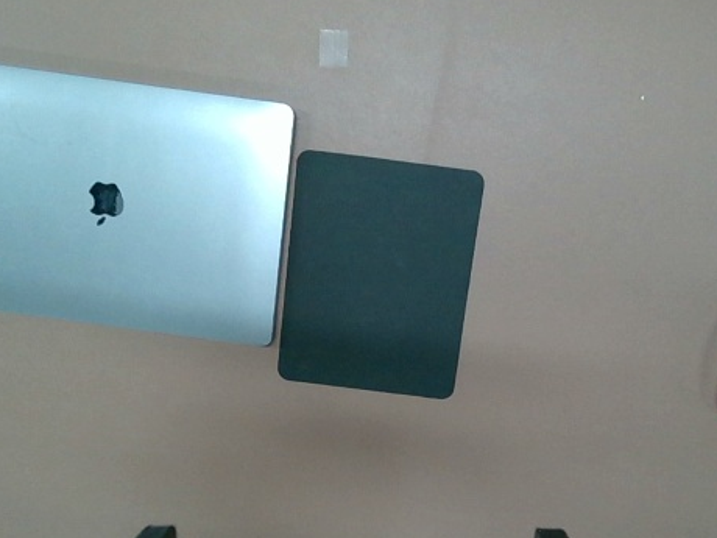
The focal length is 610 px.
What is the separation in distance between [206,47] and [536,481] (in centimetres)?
48.7

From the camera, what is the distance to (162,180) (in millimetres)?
530

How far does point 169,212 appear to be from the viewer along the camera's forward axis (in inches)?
20.99

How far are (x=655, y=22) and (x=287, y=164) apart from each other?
1.078 feet

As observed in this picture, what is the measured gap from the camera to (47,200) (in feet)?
1.766

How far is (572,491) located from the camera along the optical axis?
551 millimetres

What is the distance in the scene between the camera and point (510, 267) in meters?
0.531

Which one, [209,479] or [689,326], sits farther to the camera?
[209,479]

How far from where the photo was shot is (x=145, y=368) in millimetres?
563

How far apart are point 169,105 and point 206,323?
0.614 ft

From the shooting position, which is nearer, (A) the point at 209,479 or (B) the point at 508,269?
(B) the point at 508,269

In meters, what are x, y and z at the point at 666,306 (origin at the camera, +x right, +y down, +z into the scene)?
(0.277, 0.034, 0.526)

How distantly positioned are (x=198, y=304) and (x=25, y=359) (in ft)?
0.580

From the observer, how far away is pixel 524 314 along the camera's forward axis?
535mm

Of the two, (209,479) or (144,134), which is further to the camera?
(209,479)

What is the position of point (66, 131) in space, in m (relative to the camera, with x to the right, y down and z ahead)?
(-0.245, -0.114, 0.530)

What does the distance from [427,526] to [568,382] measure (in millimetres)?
193

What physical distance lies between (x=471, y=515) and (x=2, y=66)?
57.2 cm

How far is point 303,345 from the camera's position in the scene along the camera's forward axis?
55.0cm

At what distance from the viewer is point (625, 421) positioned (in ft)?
1.770

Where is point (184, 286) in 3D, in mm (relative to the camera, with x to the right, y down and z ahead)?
(-152, 16, 541)
